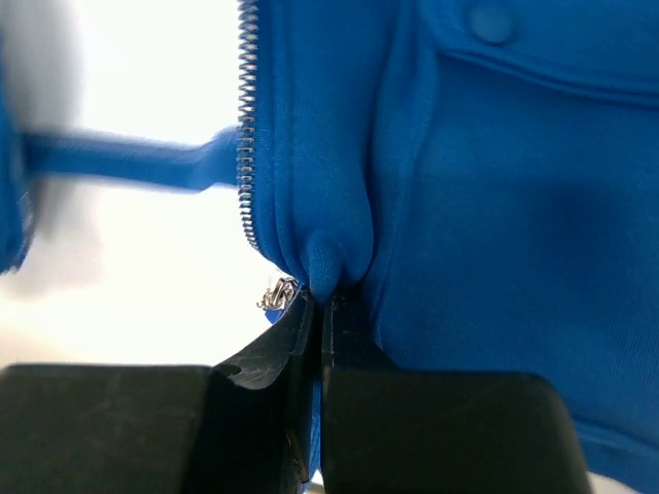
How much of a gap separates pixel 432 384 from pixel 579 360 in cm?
14.7

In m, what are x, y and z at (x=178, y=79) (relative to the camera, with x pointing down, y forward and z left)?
(-0.072, 0.175, 0.070)

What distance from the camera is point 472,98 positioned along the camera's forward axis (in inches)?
4.95

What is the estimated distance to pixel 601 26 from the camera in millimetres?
116

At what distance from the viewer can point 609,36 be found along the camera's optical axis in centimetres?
11.6

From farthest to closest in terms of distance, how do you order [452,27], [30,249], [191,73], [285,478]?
1. [30,249]
2. [191,73]
3. [452,27]
4. [285,478]

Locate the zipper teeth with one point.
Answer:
(247, 124)

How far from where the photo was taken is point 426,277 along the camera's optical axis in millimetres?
142

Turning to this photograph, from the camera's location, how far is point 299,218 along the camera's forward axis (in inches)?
5.17

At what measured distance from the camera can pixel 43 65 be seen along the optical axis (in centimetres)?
18.4

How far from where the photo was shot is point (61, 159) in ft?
0.65

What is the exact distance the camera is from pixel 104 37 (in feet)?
0.57

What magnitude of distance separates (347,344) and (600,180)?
100mm

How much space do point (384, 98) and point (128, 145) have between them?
0.13m

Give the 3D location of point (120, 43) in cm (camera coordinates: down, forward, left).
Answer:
(-8.7, 17.3, 9.5)

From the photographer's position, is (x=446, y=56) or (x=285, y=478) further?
(x=446, y=56)

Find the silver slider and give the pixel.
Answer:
(277, 296)

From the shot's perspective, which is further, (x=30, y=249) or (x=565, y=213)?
(x=30, y=249)

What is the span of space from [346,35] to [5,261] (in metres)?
0.21
